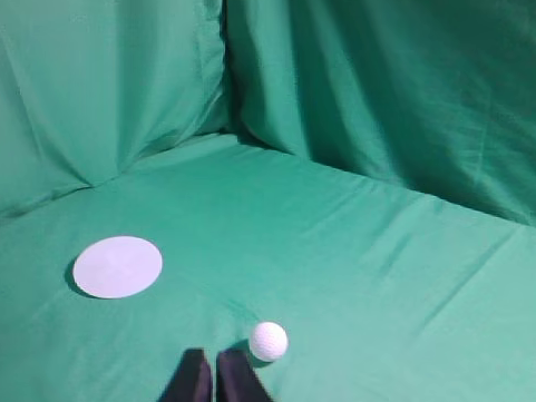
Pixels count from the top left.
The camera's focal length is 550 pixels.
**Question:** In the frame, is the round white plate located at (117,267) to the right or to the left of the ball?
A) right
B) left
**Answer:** B) left

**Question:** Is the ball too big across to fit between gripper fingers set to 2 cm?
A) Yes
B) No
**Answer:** A) Yes

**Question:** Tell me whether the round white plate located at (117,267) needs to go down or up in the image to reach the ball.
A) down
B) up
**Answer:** A) down

